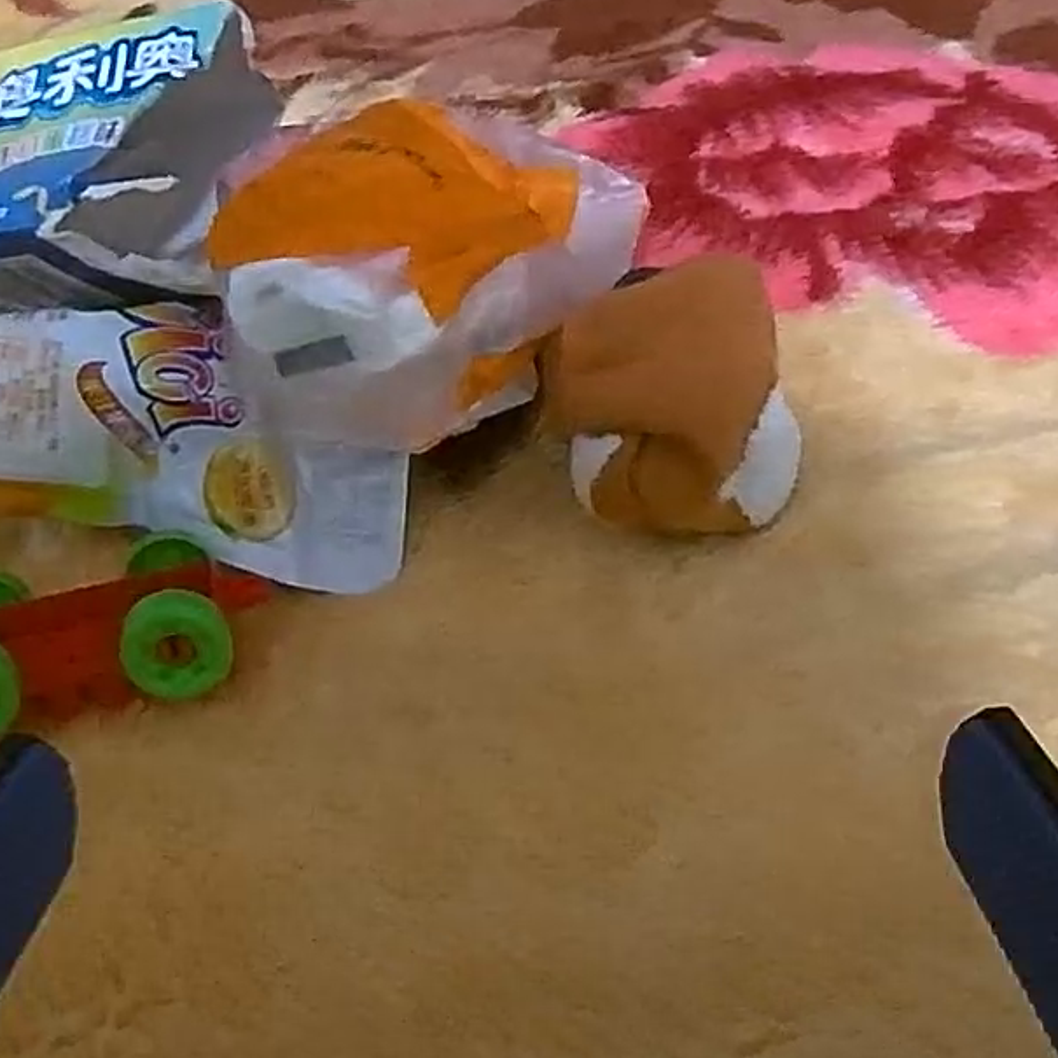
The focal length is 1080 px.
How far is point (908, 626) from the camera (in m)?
0.17
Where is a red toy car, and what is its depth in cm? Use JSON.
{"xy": [79, 625], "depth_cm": 17.5}
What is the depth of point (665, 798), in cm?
15.2
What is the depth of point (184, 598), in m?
0.17
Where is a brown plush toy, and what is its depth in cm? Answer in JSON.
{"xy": [674, 415], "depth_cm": 18.0}
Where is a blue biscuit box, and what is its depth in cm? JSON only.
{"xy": [79, 135], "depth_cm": 19.6}
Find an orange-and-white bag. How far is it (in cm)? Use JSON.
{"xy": [429, 257], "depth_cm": 17.8}
